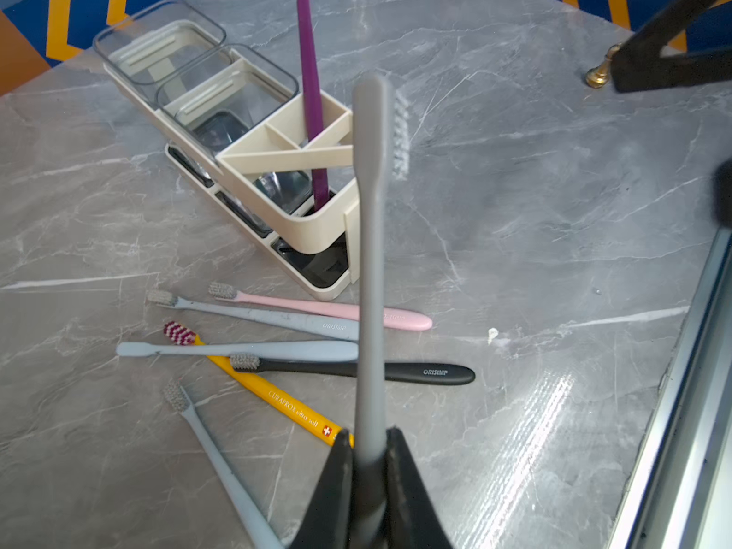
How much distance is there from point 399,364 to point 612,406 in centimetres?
16.4

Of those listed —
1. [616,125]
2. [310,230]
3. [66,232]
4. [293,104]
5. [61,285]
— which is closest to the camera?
[310,230]

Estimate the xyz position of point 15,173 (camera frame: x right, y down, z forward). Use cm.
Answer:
(-35.8, -9.7, 32.2)

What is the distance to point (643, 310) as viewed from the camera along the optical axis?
26.1 cm

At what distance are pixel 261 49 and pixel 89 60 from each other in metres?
0.213

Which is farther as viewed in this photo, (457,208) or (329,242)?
(457,208)

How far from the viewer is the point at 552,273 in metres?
0.275

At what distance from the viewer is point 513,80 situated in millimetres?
373

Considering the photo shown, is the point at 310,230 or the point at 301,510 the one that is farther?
the point at 301,510

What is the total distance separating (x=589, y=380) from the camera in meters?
0.240

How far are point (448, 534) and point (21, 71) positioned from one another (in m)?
0.639

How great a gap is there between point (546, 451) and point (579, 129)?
1.038ft

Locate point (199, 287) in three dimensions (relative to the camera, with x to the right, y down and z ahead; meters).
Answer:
(-0.144, 0.011, 0.273)

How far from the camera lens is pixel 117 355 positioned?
9.87 inches

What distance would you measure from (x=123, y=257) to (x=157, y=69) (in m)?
0.155

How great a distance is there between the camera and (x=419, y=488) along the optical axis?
2.76 inches

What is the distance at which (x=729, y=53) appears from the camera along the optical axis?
0.355 feet

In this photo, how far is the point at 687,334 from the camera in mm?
254

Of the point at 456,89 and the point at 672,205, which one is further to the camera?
the point at 456,89

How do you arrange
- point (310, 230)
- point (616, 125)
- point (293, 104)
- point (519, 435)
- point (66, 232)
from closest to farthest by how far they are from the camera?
point (310, 230)
point (293, 104)
point (519, 435)
point (66, 232)
point (616, 125)

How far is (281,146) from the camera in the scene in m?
0.188

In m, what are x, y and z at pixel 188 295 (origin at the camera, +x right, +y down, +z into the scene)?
(-0.152, 0.016, 0.270)

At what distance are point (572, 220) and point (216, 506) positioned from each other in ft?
1.203
